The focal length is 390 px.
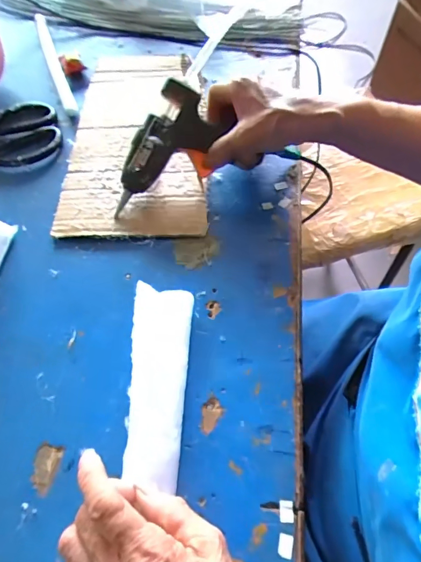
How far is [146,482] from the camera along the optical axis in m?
0.25

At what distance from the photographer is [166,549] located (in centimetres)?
19.5

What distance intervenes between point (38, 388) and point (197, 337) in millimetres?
129

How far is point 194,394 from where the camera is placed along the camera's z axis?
0.30 m

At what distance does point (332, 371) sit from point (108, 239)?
23.9 cm

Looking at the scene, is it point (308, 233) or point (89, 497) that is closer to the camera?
point (89, 497)

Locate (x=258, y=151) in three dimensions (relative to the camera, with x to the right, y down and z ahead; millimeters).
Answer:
(43, -115, 350)

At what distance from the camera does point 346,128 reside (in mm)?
327

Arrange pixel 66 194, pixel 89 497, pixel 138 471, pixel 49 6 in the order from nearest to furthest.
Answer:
pixel 89 497 → pixel 138 471 → pixel 66 194 → pixel 49 6

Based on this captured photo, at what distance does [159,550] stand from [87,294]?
21.2cm

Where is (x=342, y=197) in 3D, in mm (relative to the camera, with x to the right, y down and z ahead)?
(218, -137, 652)

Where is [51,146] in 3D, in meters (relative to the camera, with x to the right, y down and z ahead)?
(-0.171, -0.145, 0.426)

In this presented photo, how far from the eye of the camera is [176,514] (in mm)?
231

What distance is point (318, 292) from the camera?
3.535ft

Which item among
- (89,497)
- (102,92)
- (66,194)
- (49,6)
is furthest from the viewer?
(49,6)

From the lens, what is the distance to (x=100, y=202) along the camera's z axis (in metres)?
0.39

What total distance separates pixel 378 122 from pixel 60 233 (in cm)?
29.6

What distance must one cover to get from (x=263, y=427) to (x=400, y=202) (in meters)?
0.49

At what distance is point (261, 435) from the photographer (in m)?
0.28

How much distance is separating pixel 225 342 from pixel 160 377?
62 mm

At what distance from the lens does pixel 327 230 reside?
62.6 cm

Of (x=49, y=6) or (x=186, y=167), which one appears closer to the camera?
(x=186, y=167)

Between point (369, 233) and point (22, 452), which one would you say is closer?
point (22, 452)
